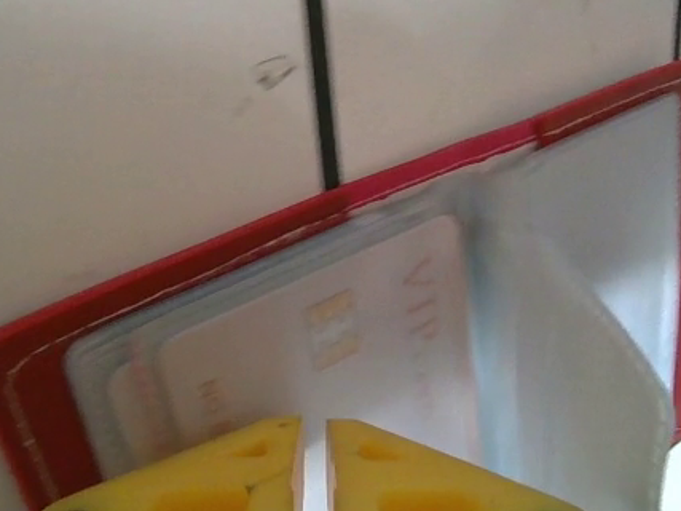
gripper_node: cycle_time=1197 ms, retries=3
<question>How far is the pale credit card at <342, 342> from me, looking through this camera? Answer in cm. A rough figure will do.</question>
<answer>10 centimeters.</answer>
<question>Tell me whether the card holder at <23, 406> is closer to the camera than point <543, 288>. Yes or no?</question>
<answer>Yes.</answer>
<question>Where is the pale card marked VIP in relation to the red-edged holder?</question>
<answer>The pale card is in a clear sleeve of the red-edged holder.</answer>
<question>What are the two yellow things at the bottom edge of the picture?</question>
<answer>Gripper fingers</answer>
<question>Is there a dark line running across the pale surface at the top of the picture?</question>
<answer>Yes, a dark line runs across the pale surface.</answer>
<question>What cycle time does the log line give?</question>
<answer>1197 ms</answer>
